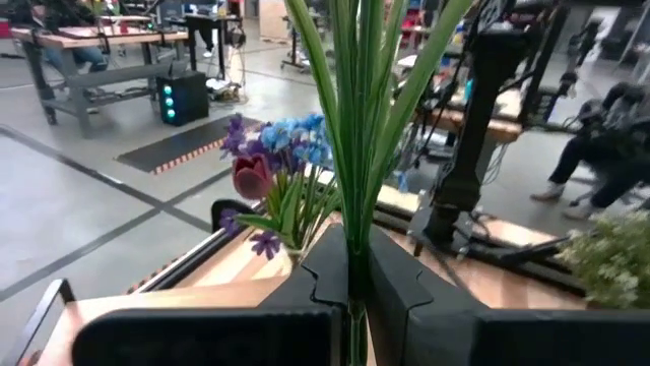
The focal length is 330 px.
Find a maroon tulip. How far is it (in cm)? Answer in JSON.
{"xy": [251, 172], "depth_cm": 28.8}
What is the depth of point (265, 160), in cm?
30.1
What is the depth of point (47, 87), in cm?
297.1
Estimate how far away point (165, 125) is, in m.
3.336
